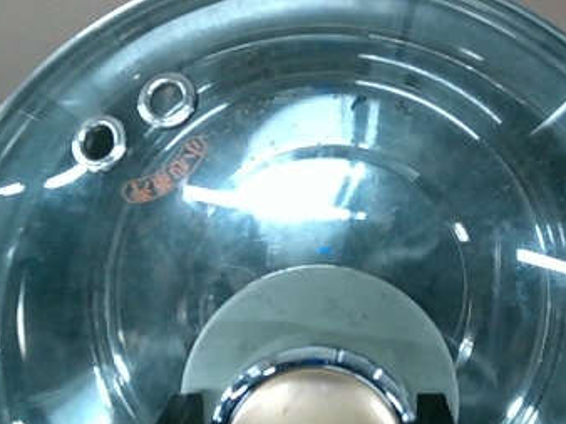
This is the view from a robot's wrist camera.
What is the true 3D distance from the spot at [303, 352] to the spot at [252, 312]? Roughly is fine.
Approx. 1 inch
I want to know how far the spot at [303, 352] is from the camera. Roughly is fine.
Approx. 6 inches
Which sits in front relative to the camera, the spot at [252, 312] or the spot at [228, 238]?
The spot at [252, 312]
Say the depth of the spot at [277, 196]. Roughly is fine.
Approx. 8 inches
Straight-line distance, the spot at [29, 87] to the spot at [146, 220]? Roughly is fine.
Approx. 2 inches
